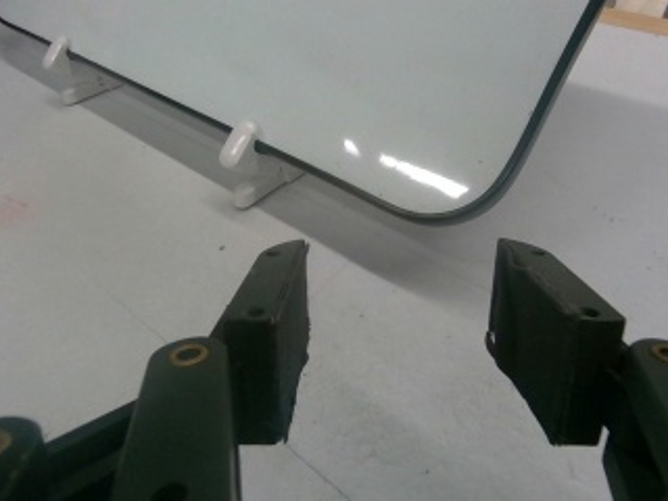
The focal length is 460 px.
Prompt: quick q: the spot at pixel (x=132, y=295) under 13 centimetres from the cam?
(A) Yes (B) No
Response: B

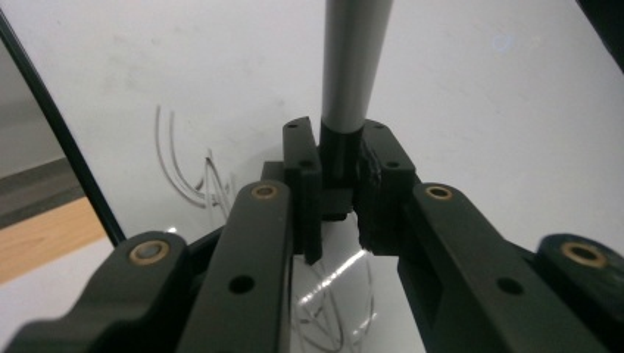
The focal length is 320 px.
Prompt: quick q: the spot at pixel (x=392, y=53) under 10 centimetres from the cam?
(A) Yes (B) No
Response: B

